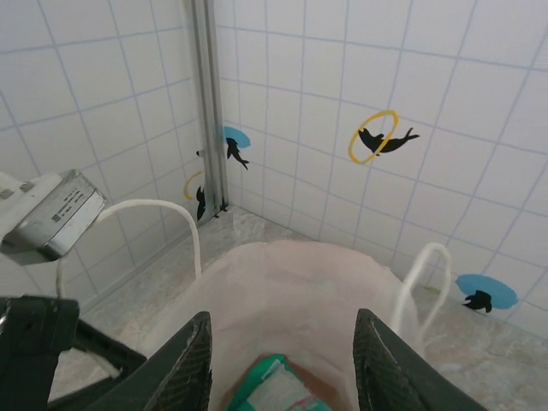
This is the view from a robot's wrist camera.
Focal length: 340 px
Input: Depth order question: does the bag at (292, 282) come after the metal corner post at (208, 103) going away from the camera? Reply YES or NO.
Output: NO
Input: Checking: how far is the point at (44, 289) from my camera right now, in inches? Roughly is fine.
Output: 21
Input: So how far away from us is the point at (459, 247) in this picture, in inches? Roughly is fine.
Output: 21
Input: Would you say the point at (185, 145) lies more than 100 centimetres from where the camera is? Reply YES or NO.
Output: NO
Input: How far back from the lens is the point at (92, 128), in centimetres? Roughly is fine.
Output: 50
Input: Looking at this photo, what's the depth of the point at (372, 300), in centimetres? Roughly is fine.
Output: 27
